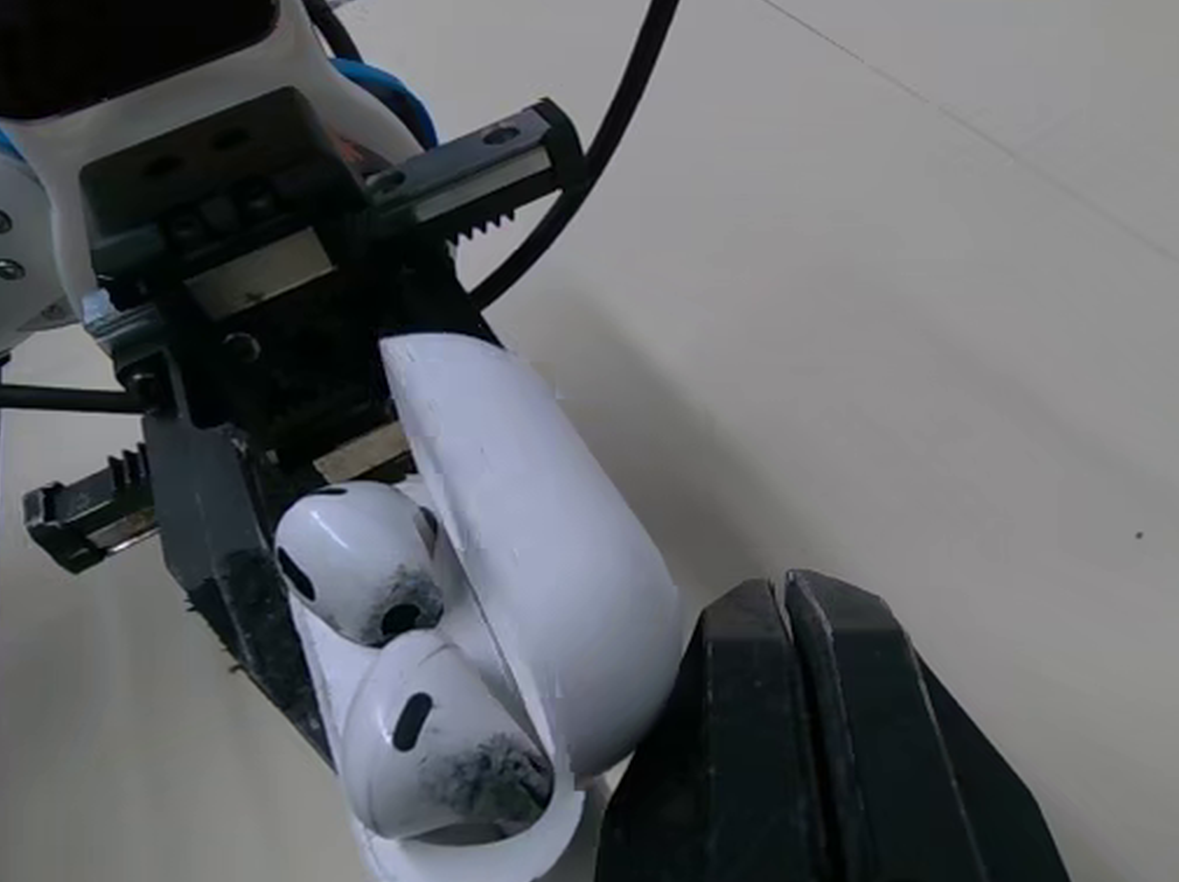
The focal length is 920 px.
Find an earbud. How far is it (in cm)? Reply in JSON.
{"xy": [356, 547], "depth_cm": 8.2}
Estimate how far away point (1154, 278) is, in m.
0.269
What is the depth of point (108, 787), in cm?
27.0
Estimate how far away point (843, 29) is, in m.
0.388
